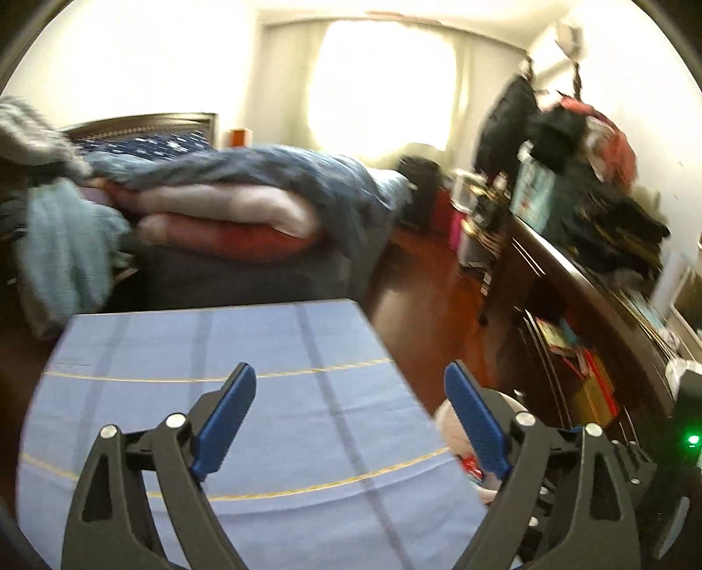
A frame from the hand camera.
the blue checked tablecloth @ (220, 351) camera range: 1 foot
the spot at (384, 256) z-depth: 7 feet
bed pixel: (246, 206)
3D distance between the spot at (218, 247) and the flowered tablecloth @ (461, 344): can't see any flowered tablecloth
